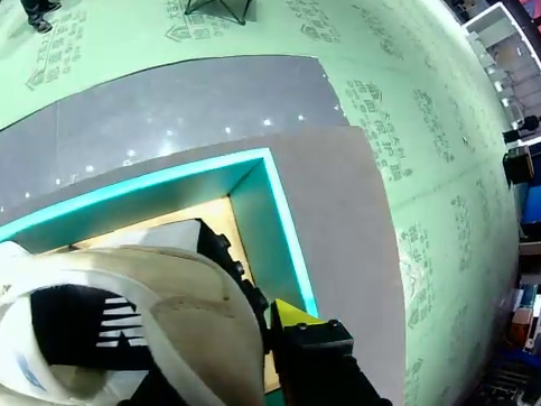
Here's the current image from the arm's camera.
Question: please estimate depth for the spot at pixel [108, 140]
(in metres) Number only.
Answer: 0.894

Question: Does the spot at pixel [81, 186] appear closer to the camera than the spot at pixel [315, 158] in this picture? (Y/N)
Answer: Y

Question: depth of the spot at pixel [263, 12]
(in metres) Number only.
Answer: 1.378

Question: How much distance separates the camera from the spot at pixel [158, 46]? (in metres) Number only.
Answer: 1.070

Question: which one closer to camera, the spot at pixel [75, 119] or the spot at pixel [422, 275]?
Answer: spot at pixel [75, 119]

